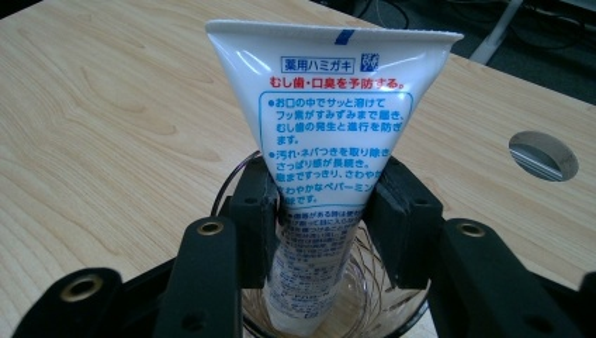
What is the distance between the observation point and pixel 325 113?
0.08 m

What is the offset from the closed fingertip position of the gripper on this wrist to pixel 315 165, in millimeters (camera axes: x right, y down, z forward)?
(-4, -7, -29)

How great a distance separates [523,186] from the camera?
0.23m

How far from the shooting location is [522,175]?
0.757 feet

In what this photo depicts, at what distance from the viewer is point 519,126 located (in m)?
0.26

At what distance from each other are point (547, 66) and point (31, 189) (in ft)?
5.63

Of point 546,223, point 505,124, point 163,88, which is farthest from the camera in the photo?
point 163,88

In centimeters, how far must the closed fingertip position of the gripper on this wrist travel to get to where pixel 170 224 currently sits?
14.0

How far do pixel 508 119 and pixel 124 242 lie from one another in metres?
0.32

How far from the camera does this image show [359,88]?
76 millimetres

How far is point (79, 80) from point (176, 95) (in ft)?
0.33

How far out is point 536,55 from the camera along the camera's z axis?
1.34m

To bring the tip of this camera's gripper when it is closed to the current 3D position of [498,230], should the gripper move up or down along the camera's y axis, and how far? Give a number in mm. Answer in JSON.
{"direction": "down", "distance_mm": 35}

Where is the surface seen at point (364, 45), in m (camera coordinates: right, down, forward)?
(0.016, -0.029, 0.072)

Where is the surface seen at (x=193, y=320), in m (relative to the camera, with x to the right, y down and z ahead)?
(-0.016, 0.024, 0.048)

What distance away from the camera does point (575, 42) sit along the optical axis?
4.545ft

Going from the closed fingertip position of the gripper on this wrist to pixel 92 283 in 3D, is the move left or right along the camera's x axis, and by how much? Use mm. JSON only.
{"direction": "left", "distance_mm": 48}

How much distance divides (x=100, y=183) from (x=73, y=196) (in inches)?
0.76

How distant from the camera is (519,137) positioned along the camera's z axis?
256 mm

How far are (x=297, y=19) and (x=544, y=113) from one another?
0.26 metres

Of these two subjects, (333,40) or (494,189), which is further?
(494,189)

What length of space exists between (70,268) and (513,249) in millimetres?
286

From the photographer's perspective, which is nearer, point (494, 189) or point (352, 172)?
point (352, 172)

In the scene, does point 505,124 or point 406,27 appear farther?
point 406,27

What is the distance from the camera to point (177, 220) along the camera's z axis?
0.692ft

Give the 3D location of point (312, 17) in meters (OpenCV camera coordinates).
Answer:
(0.018, -0.173, 0.349)

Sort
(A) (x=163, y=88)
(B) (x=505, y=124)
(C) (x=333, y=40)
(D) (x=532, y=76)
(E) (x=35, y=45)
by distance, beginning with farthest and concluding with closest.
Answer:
1. (D) (x=532, y=76)
2. (E) (x=35, y=45)
3. (A) (x=163, y=88)
4. (B) (x=505, y=124)
5. (C) (x=333, y=40)
